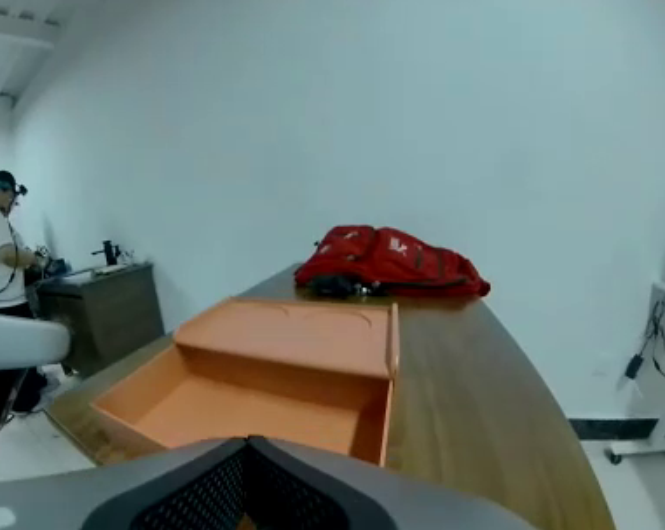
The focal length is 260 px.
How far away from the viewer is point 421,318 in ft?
1.67

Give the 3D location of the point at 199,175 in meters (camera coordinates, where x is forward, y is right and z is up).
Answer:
(1.125, -0.591, 0.445)

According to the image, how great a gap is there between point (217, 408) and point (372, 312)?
21.8 centimetres

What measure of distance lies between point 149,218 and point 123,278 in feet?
1.21

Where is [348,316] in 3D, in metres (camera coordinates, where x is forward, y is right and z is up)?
(0.326, 0.020, -0.062)

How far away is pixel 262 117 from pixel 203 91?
0.35 m

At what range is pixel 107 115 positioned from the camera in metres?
1.17

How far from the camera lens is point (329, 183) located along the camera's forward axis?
1.03m

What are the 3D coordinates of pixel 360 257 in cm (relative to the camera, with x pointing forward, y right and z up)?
(71.0, 7.2, 2.1)

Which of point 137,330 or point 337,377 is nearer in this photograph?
point 337,377

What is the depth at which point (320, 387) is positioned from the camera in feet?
0.77

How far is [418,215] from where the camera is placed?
3.232 ft

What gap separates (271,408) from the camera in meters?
0.24

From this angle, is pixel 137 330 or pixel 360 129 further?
pixel 137 330

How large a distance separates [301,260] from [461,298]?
2.138 feet

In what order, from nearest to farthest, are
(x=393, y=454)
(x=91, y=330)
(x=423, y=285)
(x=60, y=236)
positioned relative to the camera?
(x=393, y=454), (x=423, y=285), (x=91, y=330), (x=60, y=236)

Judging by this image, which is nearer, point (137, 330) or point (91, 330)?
point (91, 330)

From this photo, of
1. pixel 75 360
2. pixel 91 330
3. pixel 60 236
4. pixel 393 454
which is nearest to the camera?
pixel 393 454

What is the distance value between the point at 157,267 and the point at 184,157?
63.2cm

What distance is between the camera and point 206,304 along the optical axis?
1.25m

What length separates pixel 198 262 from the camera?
3.994 ft

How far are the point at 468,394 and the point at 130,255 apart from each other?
5.698ft

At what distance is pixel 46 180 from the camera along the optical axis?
4.633 feet
